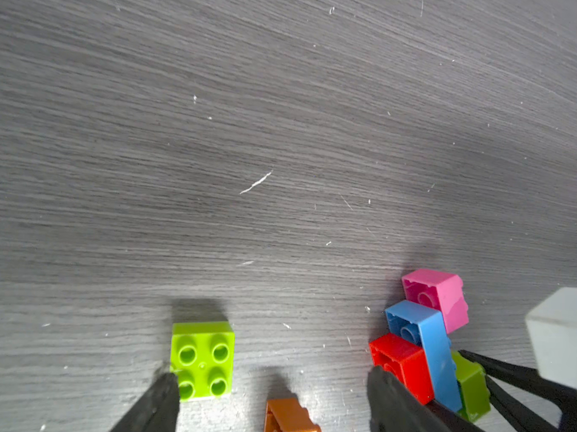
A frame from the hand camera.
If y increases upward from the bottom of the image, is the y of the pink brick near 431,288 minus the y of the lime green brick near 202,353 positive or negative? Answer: Positive.
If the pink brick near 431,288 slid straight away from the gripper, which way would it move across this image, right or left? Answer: Right.
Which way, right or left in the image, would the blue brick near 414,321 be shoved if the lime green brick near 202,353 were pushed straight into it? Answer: Right.
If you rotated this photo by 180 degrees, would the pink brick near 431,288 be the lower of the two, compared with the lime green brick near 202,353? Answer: Yes.
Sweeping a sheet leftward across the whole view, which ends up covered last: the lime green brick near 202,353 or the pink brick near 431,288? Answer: The lime green brick.
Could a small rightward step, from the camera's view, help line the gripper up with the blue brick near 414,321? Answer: Yes.
